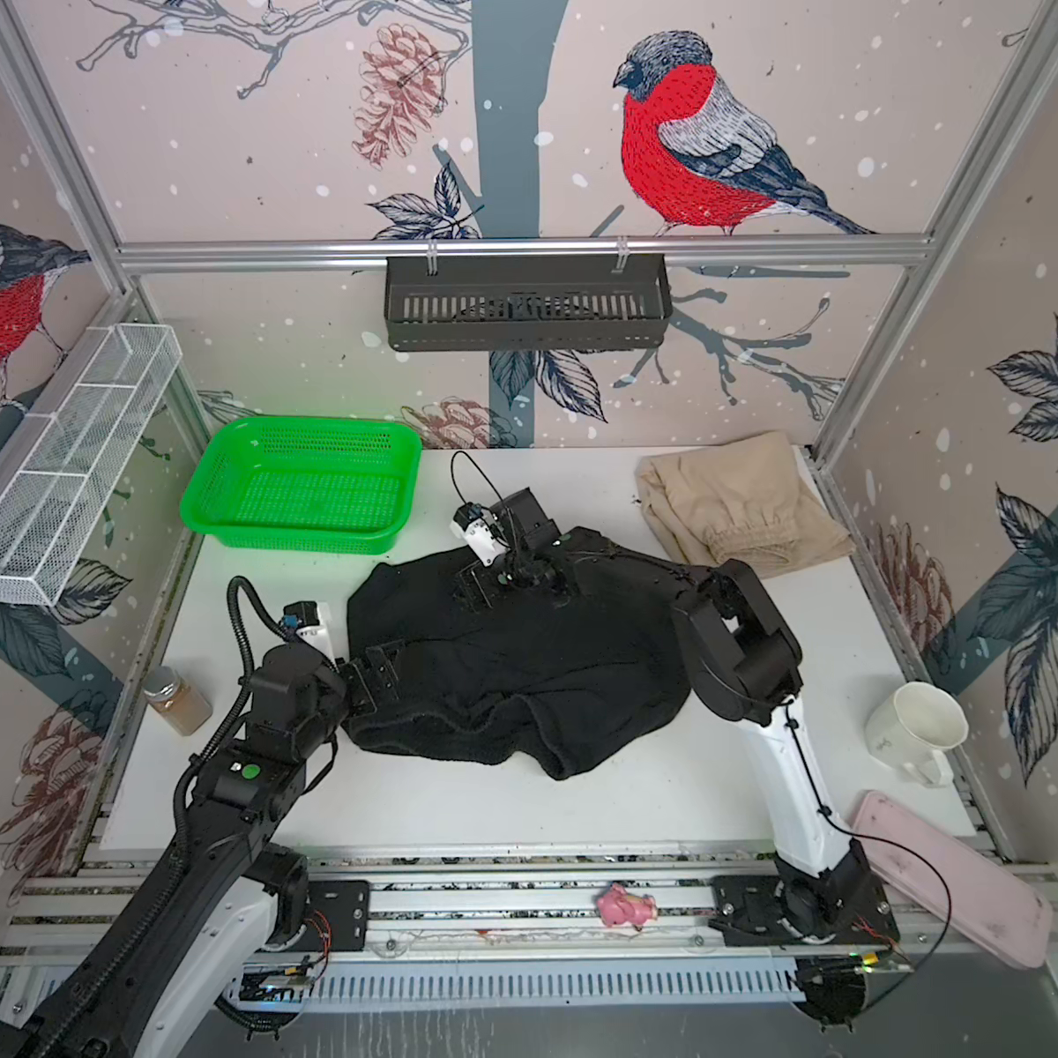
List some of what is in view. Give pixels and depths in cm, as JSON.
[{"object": "white mug", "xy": [909, 730], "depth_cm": 78.0}, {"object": "pink cloth", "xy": [987, 912], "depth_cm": 71.3}, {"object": "aluminium base rail", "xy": [610, 927], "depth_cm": 73.8}, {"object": "pink toy figure", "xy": [617, 907], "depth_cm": 72.4}]
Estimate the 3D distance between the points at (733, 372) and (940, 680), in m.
0.59
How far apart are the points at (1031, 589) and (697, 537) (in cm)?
43.2
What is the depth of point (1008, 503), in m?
0.81
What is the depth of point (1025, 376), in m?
0.78
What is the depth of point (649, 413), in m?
1.21
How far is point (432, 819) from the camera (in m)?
0.83
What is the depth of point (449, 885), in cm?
77.5
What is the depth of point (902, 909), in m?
0.76
